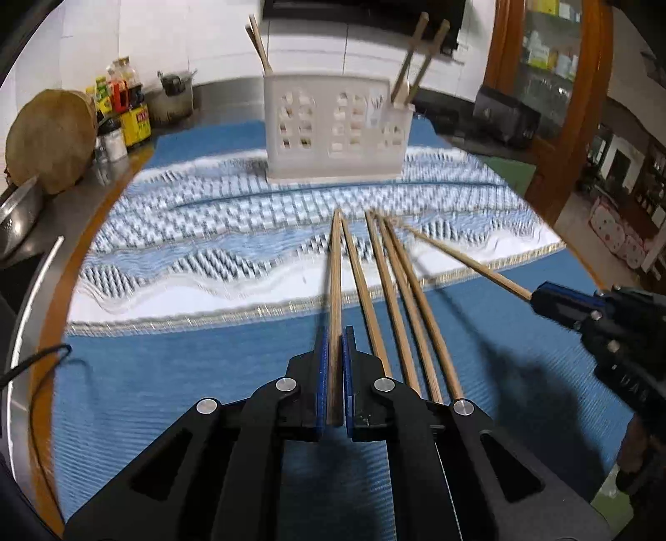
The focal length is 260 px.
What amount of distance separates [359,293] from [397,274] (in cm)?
4.2

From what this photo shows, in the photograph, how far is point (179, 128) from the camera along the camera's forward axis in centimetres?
60.5

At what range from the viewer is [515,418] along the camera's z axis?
5.22 inches

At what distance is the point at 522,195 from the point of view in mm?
980

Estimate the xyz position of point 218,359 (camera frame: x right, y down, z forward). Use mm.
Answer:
(-79, 61, 158)

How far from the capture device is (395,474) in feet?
0.161

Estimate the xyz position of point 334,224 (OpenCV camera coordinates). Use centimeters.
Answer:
(0.1, -4.7, 26.2)

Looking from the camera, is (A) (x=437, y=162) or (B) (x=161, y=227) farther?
(A) (x=437, y=162)

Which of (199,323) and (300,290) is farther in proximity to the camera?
(300,290)

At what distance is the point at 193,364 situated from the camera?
0.499 ft

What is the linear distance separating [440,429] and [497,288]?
211 mm

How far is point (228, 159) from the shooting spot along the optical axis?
0.370 m

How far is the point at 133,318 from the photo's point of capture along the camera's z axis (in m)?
0.167

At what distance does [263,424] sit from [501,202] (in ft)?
1.473

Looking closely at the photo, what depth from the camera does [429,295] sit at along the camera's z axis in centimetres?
21.1

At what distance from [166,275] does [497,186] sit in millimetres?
521

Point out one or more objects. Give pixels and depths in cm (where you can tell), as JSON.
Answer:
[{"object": "blue patterned cloth", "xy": [166, 374], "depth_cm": 14.3}, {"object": "dark appliance", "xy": [506, 120], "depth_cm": 77.6}, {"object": "round wooden block", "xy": [49, 141]}, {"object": "white slotted utensil holder", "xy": [337, 132], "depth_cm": 27.8}]

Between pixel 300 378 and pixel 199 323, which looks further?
pixel 199 323
